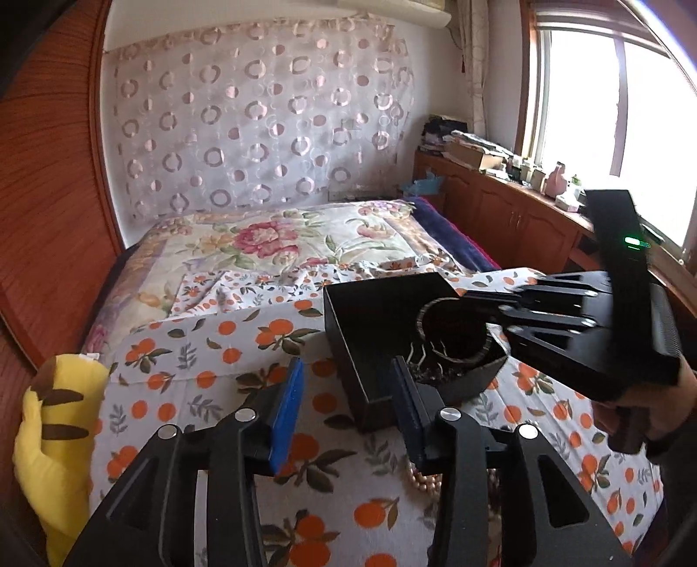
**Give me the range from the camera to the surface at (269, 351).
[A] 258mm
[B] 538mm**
[A] 258mm

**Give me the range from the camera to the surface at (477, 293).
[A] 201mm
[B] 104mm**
[A] 201mm

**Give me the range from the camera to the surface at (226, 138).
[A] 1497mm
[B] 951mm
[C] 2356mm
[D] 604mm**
[A] 1497mm

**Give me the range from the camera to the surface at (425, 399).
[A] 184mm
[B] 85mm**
[B] 85mm

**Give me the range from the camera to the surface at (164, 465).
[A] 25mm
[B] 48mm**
[B] 48mm

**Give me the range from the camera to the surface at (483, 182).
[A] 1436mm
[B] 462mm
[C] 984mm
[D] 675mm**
[A] 1436mm

